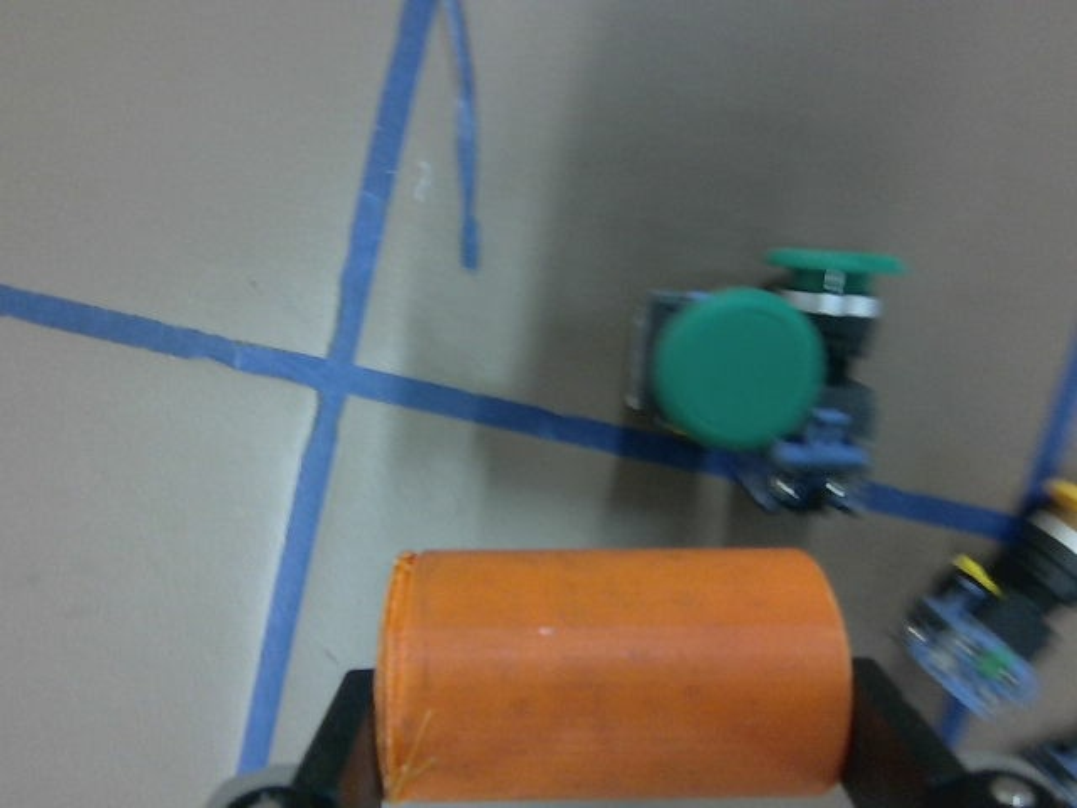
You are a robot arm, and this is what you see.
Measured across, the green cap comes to four centimetres.
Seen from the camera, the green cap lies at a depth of eighteen centimetres.
